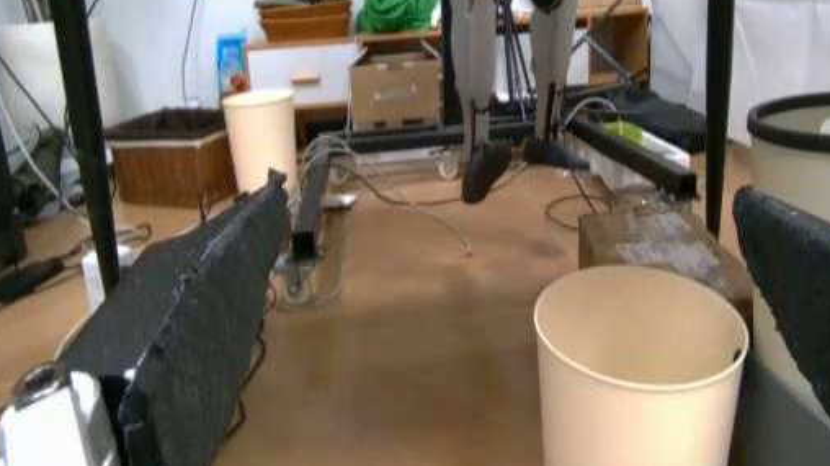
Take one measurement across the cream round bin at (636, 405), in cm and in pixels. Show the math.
Physical size ≈ 19.2 cm
Opposite edges: (541, 405), (736, 405)
Size in the image = 736 − 541 = 195 px
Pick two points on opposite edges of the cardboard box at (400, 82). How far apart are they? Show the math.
Physical size ≈ 35.3 cm
Opposite edges: (350, 85), (440, 81)
Size in the image = √((440 − 350)² + (85 − 81)²) = 90 px
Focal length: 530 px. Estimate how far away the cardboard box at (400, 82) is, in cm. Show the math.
Depth = focal length × physical size / size in the image = 530 × 35.3 / 90 = 207.9 cm
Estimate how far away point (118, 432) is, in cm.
7.1
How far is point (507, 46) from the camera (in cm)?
232.4
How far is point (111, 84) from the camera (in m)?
2.237
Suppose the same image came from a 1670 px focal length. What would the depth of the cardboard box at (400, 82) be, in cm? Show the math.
Depth = focal length × physical size / size in the image = 1670 × 35.3 / 90 = 655.0 cm
